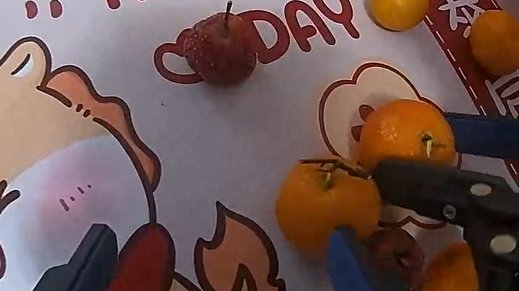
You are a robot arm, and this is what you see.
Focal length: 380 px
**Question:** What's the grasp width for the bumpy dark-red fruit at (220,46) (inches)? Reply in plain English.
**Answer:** The bumpy dark-red fruit at (220,46) is approximately 1.2 inches in width.

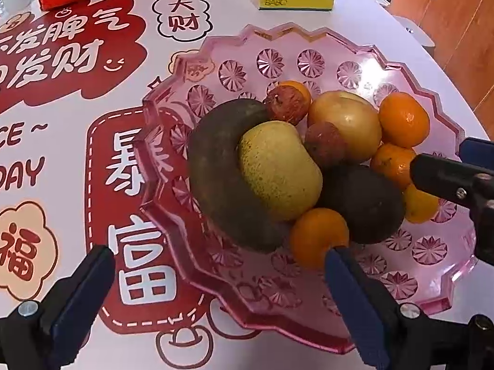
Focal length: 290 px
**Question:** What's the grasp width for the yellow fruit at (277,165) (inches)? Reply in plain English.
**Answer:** The yellow fruit at (277,165) is approximately 1.7 inches in width.

